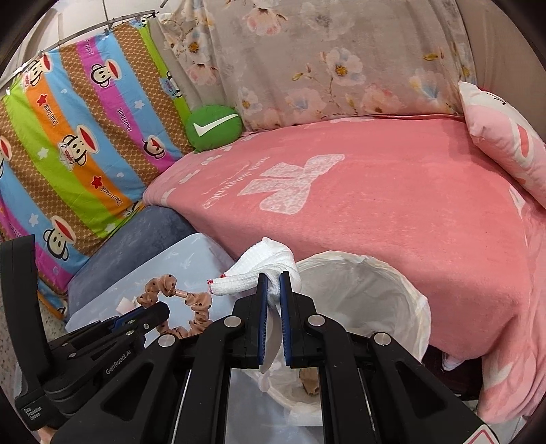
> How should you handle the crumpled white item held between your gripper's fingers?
Hold it gently but firmly so the soft material doesn't slip out or tear.
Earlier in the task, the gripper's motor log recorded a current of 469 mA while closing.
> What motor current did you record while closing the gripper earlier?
The recorded motor current was 469 mA.
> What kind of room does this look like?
A bedroom
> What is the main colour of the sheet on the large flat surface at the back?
Pink
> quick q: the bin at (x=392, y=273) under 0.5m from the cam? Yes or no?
yes
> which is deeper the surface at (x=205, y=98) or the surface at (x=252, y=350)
Looks like the surface at (x=205, y=98).
